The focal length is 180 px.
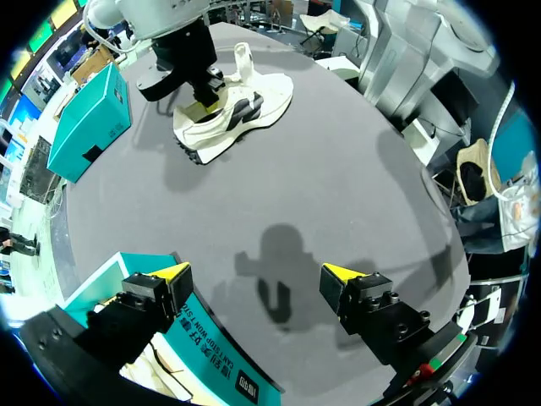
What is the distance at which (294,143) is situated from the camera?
34.8 centimetres

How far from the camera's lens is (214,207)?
0.31 metres

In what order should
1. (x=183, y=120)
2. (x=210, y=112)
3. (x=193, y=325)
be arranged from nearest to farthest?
1. (x=193, y=325)
2. (x=183, y=120)
3. (x=210, y=112)

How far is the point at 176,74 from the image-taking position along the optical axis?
0.16 metres

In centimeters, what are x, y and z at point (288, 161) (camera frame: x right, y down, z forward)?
(4.6, -7.8, 33.6)

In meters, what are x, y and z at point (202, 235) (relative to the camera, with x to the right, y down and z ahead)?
(-0.110, 0.058, 0.300)

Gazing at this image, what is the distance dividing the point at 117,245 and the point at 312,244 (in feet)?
1.34

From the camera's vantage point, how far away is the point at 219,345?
0.21 metres

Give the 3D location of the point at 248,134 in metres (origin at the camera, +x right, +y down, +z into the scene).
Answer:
(-0.034, -0.143, 0.355)

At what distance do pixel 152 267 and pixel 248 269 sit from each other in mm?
154

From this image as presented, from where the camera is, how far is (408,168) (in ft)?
1.09

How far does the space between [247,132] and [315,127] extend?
0.15 m

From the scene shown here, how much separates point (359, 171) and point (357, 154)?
0.136 feet

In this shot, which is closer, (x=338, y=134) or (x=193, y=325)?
(x=193, y=325)

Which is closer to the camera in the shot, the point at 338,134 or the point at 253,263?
the point at 253,263

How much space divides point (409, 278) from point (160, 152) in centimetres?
62.5

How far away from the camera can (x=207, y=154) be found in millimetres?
325

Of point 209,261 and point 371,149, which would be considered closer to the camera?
point 209,261

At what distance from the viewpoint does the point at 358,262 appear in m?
0.28

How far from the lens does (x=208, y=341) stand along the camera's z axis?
0.639 feet

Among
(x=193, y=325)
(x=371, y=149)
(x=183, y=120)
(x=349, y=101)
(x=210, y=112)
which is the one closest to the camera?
(x=193, y=325)

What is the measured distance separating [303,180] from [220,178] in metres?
0.15

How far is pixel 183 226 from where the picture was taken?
0.30m
